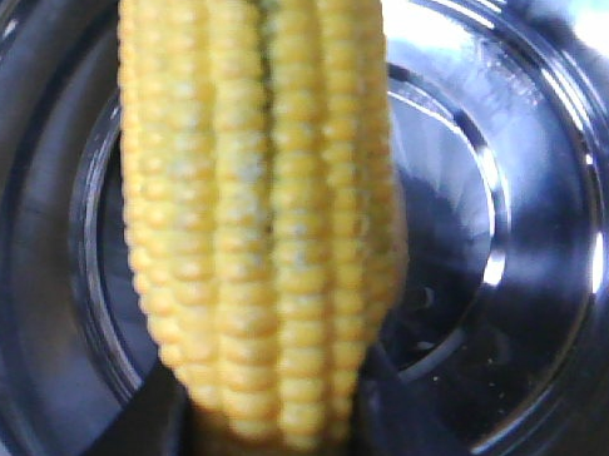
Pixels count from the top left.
* **the corn @ (262,211) camera depth (cm):** 8.0
* **Vertical fingertip aim correction toward the corn @ (262,211) (wrist cam):** up
